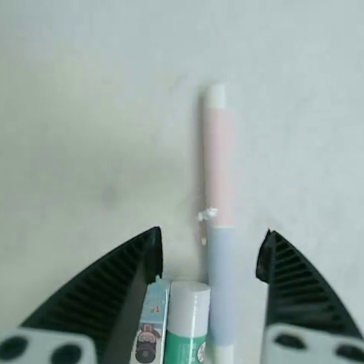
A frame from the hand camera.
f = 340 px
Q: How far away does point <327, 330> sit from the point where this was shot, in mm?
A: Roughly 78 millimetres.
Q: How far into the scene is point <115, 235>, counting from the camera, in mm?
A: It's 174 millimetres away.
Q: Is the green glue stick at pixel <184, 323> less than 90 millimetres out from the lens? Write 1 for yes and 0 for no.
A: 0
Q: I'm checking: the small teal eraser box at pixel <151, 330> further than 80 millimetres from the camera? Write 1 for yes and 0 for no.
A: 1
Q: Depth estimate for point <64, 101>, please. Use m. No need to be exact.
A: It's about 0.17 metres away.
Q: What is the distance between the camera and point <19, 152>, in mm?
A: Approximately 173 millimetres.
